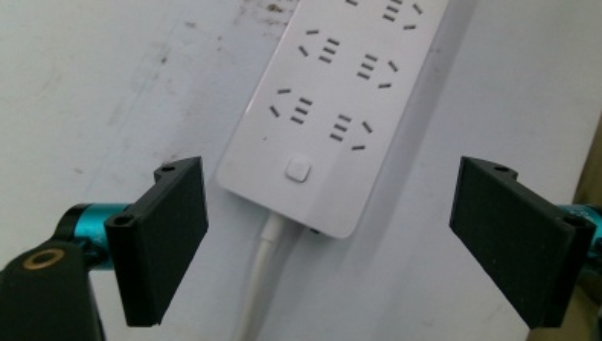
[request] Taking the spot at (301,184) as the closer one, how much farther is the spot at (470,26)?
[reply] Approximately 4.7cm.
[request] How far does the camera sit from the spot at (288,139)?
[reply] About 19.3cm from the camera.
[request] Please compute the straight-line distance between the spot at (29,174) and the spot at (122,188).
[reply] approx 6.3cm
